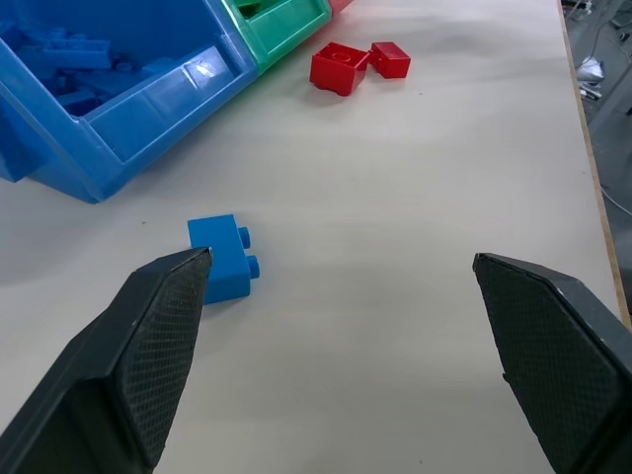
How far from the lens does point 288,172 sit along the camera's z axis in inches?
8.29

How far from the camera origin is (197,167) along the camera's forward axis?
20.6cm

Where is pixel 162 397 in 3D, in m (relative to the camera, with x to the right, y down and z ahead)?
(-0.028, 0.029, 0.070)

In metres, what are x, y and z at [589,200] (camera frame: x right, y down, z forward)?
(0.160, -0.022, 0.225)

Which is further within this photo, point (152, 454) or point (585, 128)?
point (585, 128)

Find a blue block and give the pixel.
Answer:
(223, 256)

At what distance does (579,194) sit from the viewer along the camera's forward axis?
22.8 cm

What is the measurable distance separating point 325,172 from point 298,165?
1.5 cm

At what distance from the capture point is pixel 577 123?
0.929 feet

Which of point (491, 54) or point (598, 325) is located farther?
point (491, 54)

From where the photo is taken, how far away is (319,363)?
14.0 centimetres

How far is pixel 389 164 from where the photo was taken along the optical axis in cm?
22.5

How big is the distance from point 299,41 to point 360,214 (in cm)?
14.6

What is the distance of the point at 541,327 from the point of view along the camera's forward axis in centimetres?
7.3

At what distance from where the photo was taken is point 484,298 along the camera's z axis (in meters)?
0.098

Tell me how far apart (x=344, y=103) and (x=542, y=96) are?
167 millimetres

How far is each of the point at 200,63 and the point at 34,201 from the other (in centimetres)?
10.2

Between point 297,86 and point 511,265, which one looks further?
point 297,86
